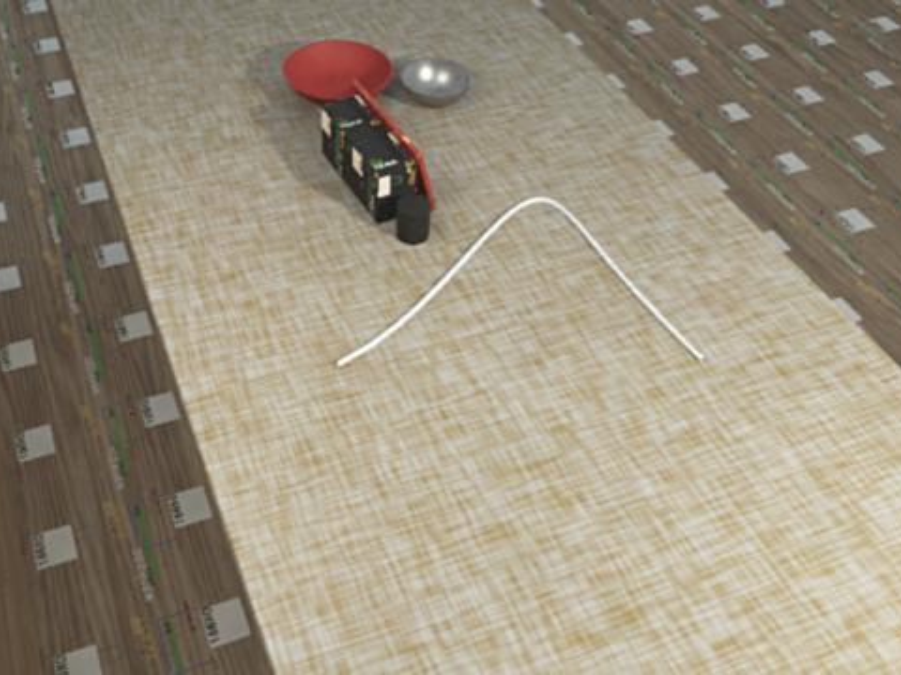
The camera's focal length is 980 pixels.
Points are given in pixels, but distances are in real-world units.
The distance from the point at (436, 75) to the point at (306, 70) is 14.9 cm.
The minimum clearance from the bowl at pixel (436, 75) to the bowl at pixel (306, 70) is 0.8 cm.
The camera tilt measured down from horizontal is 46°.
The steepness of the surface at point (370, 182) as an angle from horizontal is 90°.
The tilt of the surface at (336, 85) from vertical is 90°.
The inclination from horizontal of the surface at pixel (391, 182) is 89°.
